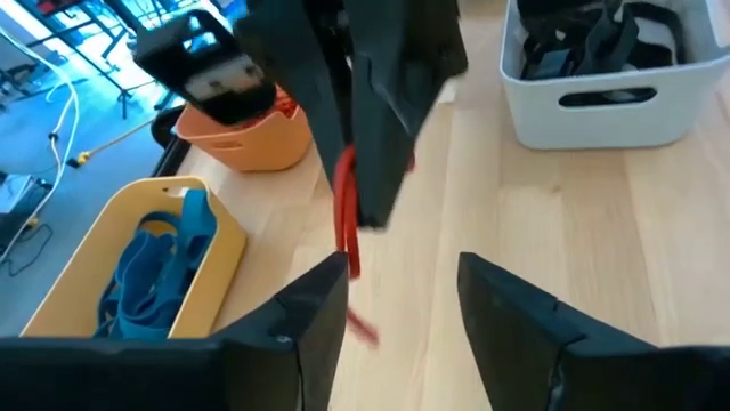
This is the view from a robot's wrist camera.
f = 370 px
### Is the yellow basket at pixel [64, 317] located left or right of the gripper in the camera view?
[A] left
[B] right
A

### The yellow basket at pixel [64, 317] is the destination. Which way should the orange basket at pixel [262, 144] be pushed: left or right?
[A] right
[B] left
B

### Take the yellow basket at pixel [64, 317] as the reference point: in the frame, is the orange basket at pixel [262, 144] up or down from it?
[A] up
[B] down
A

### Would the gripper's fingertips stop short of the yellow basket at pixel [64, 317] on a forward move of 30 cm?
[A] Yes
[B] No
B

